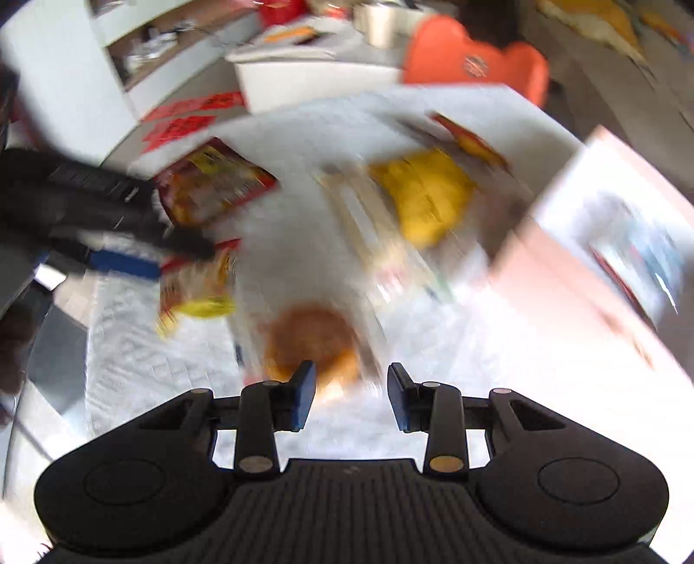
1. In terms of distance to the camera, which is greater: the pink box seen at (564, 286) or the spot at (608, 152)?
The spot at (608, 152).
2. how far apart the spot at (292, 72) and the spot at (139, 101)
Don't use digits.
Fifty-two inches.
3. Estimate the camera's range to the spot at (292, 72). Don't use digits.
Twenty-eight inches.
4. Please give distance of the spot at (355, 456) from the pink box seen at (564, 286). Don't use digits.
Six inches.
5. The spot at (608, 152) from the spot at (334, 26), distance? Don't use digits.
Thirty-seven inches.
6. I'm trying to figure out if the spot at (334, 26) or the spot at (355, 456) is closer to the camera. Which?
The spot at (355, 456).
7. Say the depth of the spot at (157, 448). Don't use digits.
Two inches.
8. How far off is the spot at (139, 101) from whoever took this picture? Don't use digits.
Fifty-two inches.
